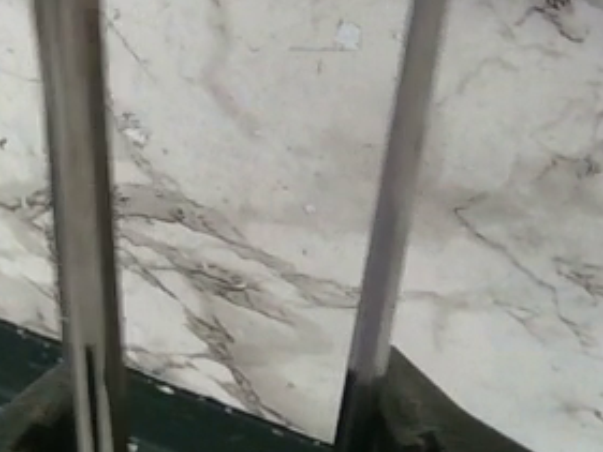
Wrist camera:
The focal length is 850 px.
the surface at column 340, row 204 behind the surface at column 520, row 69 (depth)	4.1 centimeters.
the surface at column 473, row 399 behind the surface at column 554, row 283 (depth)	3.7 centimeters.
the surface at column 20, row 95 behind the surface at column 402, row 69 (depth)	4.7 centimeters.
camera range to the surface at column 262, row 65	23.6 centimeters.
